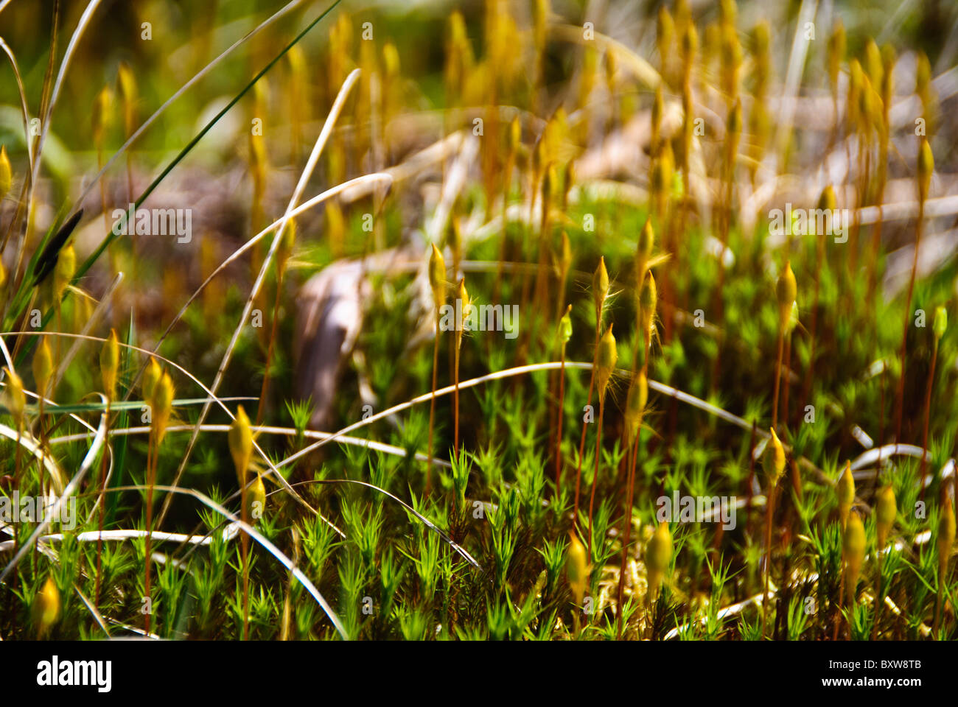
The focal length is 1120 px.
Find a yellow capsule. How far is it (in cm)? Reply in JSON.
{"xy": [852, 554], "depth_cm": 13.4}
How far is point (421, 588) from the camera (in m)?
0.144
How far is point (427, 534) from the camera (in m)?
0.151
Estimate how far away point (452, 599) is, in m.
0.146
